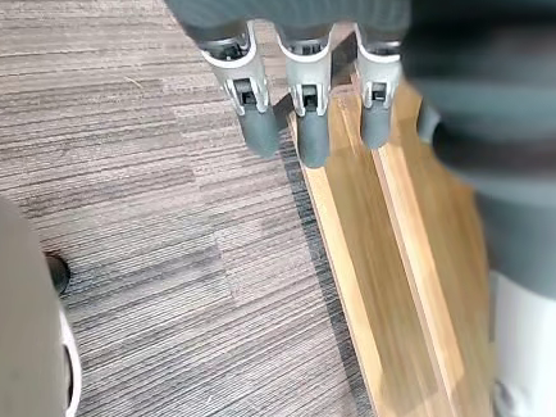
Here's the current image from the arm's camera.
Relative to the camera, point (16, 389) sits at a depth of 14.2 centimeters.
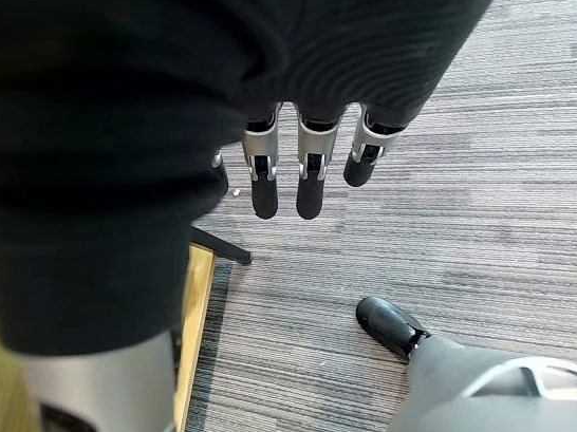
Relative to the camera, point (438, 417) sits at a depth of 14.8 centimeters.
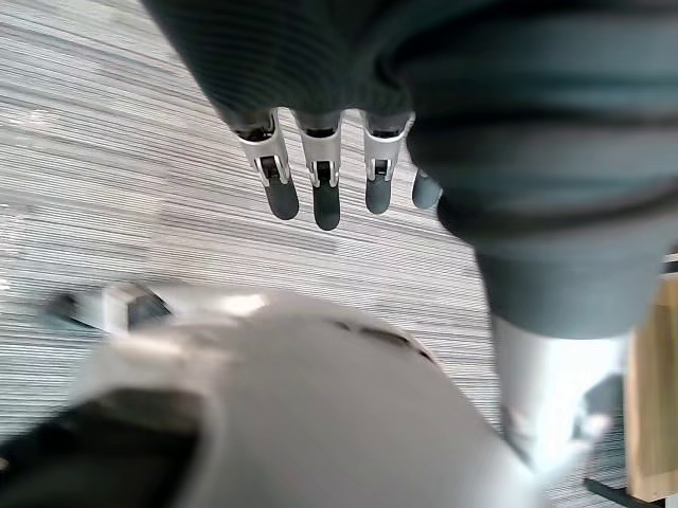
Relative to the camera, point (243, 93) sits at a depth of 7.7 centimeters.
